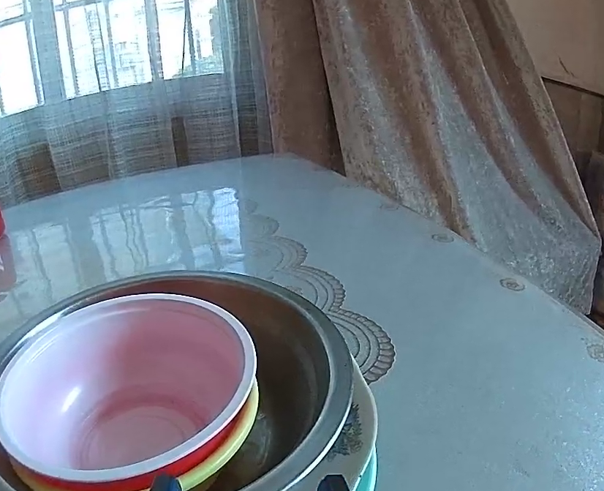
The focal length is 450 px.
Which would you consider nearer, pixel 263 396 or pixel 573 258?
pixel 263 396

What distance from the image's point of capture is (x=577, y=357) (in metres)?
0.31

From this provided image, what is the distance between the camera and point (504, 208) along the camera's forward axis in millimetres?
1171

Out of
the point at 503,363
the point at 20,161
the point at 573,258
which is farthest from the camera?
the point at 573,258

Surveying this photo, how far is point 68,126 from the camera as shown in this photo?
1.03 meters

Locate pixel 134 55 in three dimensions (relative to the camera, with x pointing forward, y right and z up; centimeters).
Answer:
(106.4, -41.4, 53.1)

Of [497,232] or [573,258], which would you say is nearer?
[497,232]

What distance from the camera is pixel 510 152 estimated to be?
3.829 feet

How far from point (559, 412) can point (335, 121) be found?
953 mm

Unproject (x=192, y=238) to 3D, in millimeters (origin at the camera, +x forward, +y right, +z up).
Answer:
(532, -130, 11)

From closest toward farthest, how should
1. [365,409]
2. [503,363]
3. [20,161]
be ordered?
[365,409], [503,363], [20,161]

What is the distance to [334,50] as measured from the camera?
98.9 centimetres

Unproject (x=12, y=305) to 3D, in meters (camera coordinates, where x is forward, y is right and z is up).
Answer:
(0.399, -0.301, -0.047)

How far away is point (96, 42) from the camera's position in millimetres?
1043

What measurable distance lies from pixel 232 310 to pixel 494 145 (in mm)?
1134

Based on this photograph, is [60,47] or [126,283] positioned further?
[60,47]

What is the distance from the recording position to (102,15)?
103.0 cm

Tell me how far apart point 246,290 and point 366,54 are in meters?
0.88

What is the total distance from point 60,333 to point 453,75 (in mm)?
1157

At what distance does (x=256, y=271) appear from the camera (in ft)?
1.44

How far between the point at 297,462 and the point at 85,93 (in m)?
1.19

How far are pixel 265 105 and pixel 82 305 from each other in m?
0.99

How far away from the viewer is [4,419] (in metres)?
0.14
